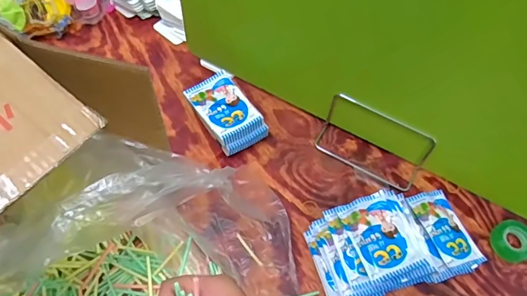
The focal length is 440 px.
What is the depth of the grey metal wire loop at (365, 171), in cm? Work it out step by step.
Opposite edges: (325, 120), (422, 167)
Real size: about 14.7 cm
Size in the image = sqrt((422 - 325)^2 + (167 - 120)^2) = 108 px
Depth = focal length * real size / size in the image = 440 * 14.7 / 108 = 59.9 cm
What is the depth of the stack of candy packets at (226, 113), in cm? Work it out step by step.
Opposite edges: (205, 79), (251, 145)
Real size: about 11.6 cm
Size in the image = sqrt((251 - 205)^2 + (145 - 79)^2) = 80 px
Depth = focal length * real size / size in the image = 440 * 11.6 / 80 = 63.8 cm
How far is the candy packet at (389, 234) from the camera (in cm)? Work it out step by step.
Opposite edges: (380, 190), (423, 275)
Real size: about 11.6 cm
Size in the image = sqrt((423 - 380)^2 + (275 - 190)^2) = 95 px
Depth = focal length * real size / size in the image = 440 * 11.6 / 95 = 53.7 cm
